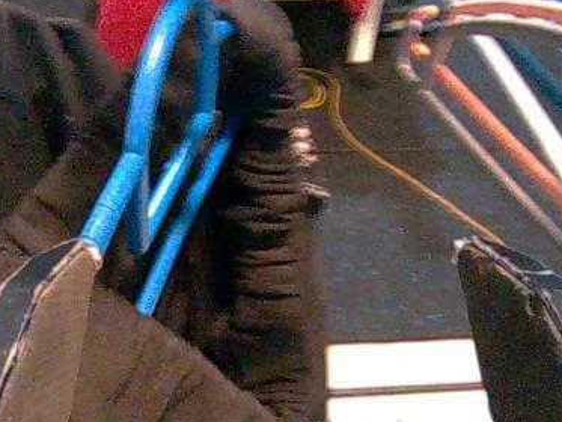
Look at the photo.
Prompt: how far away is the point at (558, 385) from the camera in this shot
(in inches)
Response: That's 3.1 inches.

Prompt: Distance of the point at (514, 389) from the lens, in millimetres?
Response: Maybe 89 millimetres.

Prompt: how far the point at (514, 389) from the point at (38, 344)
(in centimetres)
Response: Looks like 6.5 centimetres.

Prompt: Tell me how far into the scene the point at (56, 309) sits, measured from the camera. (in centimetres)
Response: Depth: 8.4 centimetres.

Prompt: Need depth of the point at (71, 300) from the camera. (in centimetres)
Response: About 9.1 centimetres from the camera.

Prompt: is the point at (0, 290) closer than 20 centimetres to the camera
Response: yes

